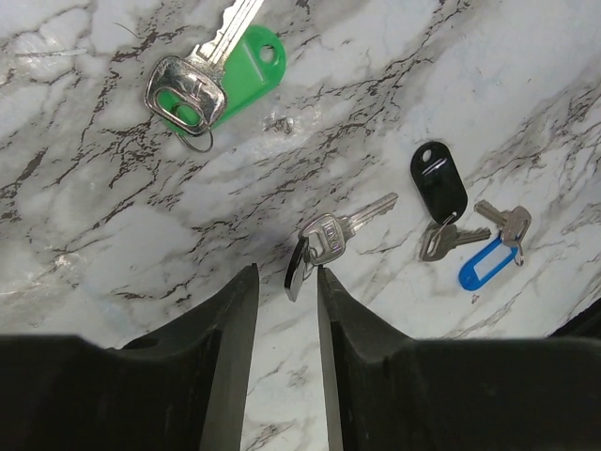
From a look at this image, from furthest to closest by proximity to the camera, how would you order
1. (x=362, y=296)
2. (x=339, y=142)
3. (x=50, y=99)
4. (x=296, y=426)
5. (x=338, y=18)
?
(x=296, y=426) > (x=362, y=296) > (x=339, y=142) > (x=338, y=18) > (x=50, y=99)

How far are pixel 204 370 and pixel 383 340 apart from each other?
3.7 centimetres

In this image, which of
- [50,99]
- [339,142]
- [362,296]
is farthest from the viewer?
[362,296]

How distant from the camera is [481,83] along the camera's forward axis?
173 millimetres

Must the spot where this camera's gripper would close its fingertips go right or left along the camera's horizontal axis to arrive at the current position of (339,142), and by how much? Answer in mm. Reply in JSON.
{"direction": "right", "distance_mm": 22}

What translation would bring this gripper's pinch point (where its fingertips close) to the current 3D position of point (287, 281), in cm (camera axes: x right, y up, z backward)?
(-0.1, -0.5, -2.0)

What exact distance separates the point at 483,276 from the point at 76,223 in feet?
0.735

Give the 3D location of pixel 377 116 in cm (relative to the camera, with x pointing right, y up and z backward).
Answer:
(3.2, 4.9, -15.9)

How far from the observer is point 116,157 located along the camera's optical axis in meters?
0.125

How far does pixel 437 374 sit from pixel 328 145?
0.434ft

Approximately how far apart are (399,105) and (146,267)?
4.98 inches

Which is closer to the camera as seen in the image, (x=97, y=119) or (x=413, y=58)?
(x=97, y=119)

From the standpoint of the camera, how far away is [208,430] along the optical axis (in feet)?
0.243

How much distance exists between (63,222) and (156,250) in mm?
33

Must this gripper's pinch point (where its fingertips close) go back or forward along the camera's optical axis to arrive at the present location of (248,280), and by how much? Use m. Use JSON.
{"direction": "back", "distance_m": 0.023}

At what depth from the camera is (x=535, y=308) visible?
0.289 m

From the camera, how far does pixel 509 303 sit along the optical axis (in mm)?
269

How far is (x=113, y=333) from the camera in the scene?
0.498ft

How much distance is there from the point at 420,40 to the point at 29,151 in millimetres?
150

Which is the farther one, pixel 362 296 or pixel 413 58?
pixel 362 296

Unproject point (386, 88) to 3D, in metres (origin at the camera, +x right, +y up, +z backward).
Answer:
(0.035, 0.060, -0.155)

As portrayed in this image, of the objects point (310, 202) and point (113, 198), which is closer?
point (113, 198)

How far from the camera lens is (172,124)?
127mm

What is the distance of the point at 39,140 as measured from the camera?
0.114m

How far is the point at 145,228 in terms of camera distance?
0.455ft

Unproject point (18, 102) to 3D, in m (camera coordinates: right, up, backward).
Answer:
(-0.085, 0.038, -0.108)

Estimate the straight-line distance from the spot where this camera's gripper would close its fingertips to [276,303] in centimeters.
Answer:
3.6
